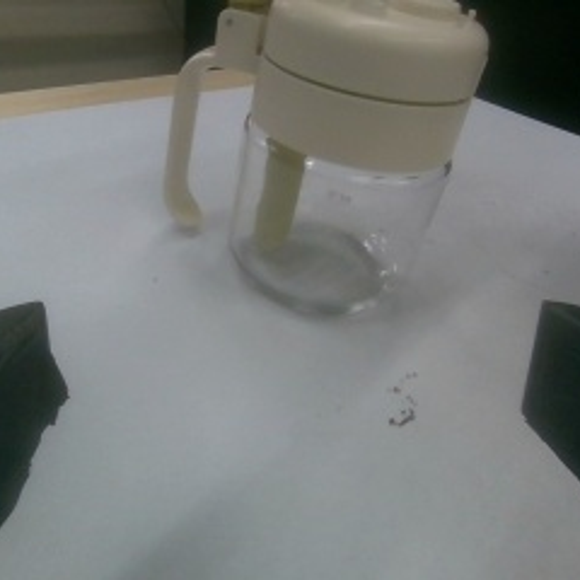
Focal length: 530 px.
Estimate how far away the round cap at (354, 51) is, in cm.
17.7
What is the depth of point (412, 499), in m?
0.161
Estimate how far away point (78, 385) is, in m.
0.178
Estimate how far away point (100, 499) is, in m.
0.147
